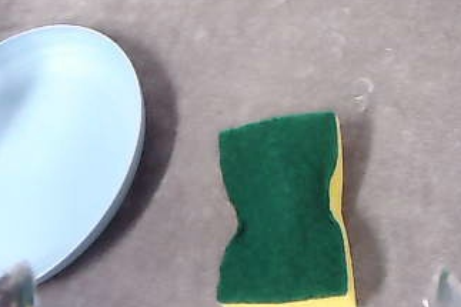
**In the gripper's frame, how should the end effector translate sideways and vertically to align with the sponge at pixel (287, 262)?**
Move 25 millimeters to the right and 86 millimeters down.

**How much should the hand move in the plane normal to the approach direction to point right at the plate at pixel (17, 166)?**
To line the gripper up with the plate at pixel (17, 166) in its own frame, it should move 152 millimeters to the left and 94 millimeters down.

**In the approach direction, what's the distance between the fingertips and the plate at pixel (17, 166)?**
I'd say 304 millimeters.

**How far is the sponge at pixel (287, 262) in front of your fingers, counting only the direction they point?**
158 millimeters or so.

